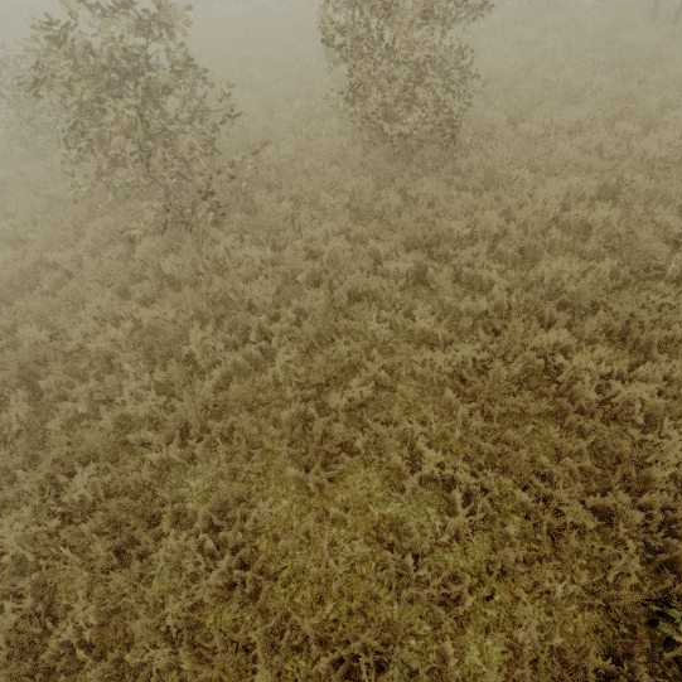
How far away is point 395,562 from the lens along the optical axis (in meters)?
4.24

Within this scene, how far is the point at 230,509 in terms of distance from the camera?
4713 millimetres

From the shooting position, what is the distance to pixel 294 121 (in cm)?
1017

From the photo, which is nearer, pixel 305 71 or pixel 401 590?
pixel 401 590

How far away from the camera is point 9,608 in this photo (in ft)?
12.6

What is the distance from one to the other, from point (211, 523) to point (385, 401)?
2508 mm

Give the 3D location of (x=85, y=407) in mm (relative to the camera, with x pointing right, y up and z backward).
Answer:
(-3506, -900, -5498)

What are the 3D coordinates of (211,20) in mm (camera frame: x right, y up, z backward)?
(-5650, 13924, -16670)

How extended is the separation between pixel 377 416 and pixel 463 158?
19.7 ft

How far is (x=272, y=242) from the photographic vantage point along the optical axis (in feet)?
24.3

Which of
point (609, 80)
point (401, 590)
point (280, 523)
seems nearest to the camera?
point (401, 590)

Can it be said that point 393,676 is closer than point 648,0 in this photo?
Yes

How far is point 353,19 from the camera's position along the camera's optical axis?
5.56m

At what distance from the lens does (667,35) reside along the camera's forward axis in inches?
412

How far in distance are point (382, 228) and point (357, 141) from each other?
4106 millimetres

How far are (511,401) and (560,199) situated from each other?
3719 millimetres

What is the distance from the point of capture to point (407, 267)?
630cm

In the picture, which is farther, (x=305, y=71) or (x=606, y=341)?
(x=305, y=71)

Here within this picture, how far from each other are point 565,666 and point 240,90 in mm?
14391

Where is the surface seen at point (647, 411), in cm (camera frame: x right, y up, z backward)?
(342, -78, -464)

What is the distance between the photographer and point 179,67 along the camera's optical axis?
22.0 feet

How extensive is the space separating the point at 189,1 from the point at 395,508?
25.1m

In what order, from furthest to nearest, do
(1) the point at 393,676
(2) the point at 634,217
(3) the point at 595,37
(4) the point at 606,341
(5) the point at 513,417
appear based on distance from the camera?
(3) the point at 595,37
(2) the point at 634,217
(4) the point at 606,341
(5) the point at 513,417
(1) the point at 393,676
